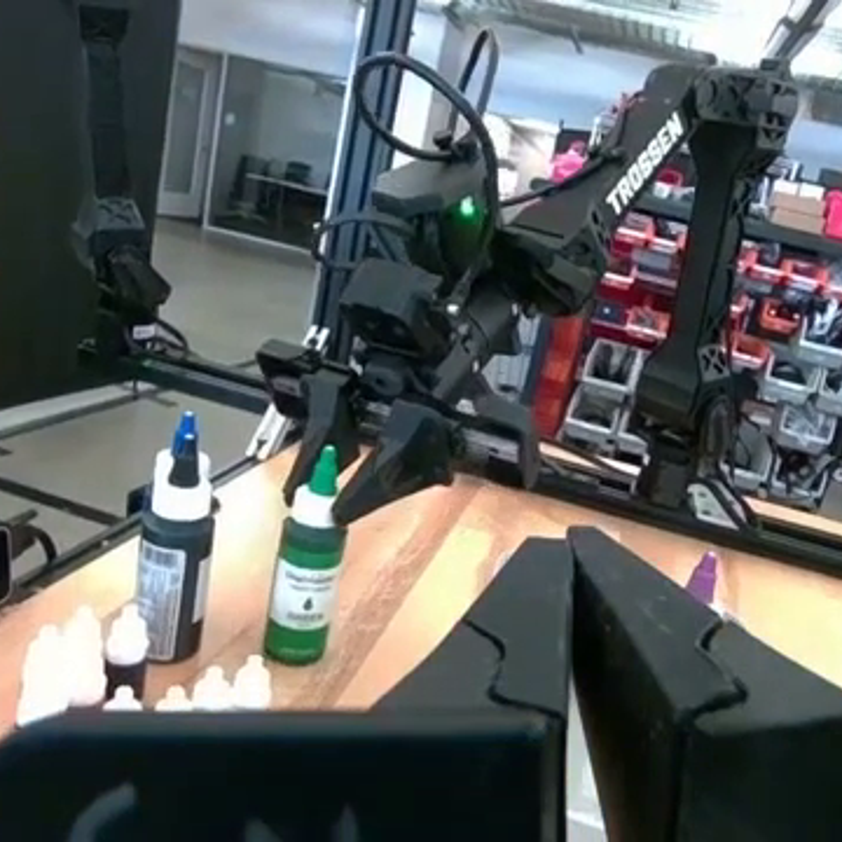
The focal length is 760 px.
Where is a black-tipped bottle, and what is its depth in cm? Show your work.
Location: (178, 513)
Opposite edges: (163, 659), (189, 432)
Size in pixels = √((189 - 163)² + (659 - 432)²) = 228 px
Actual size ≈ 11.9 cm
Depth = focal length × actual size / size in pixels = 760 × 11.9 / 228 = 39.7 cm
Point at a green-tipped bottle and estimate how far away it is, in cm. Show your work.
Location: (309, 560)
Opposite edges: (293, 662), (326, 447)
Size in pixels = √((326 - 293)² + (662 - 447)²) = 218 px
Actual size ≈ 11.9 cm
Depth = focal length × actual size / size in pixels = 760 × 11.9 / 218 = 41.5 cm
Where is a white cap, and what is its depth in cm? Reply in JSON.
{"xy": [251, 679], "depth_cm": 33.5}
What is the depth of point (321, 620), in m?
0.416
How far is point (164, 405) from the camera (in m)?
3.175
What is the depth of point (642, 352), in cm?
236.4
